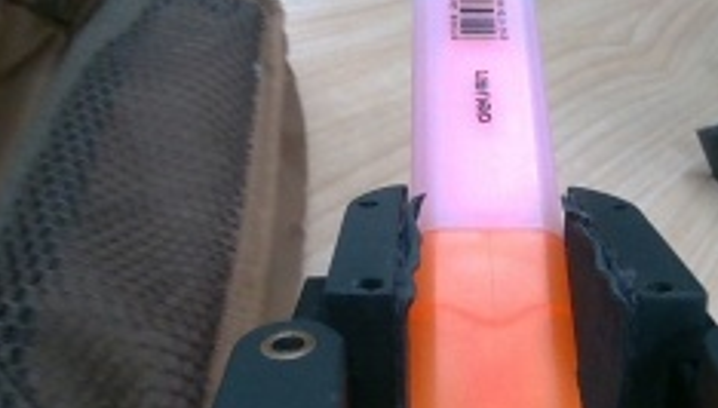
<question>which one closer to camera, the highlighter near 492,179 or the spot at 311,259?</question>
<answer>Going with the highlighter near 492,179.</answer>
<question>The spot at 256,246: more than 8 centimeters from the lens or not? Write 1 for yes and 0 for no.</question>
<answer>1</answer>
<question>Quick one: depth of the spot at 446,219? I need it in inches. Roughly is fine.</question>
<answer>The camera is 4 inches from the spot at 446,219.</answer>
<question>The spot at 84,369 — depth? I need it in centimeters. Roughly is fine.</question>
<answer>It's roughly 14 centimeters from the lens.</answer>
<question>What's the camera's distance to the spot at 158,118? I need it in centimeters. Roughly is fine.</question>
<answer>It's about 19 centimeters away.</answer>
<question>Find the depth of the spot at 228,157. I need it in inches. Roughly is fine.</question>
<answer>Roughly 8 inches.</answer>
